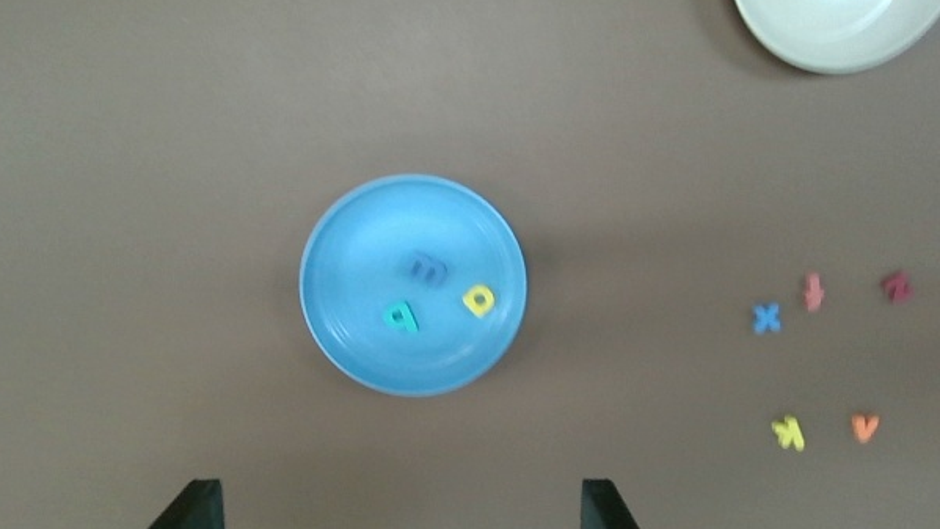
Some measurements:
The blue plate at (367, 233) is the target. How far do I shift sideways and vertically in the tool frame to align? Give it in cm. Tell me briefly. You'd move 5.6 centimetres left and 5.5 centimetres up.
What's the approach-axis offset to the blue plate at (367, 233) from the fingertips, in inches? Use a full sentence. The gripper's remaining advance to be level with the blue plate at (367, 233) is 15.0 inches.
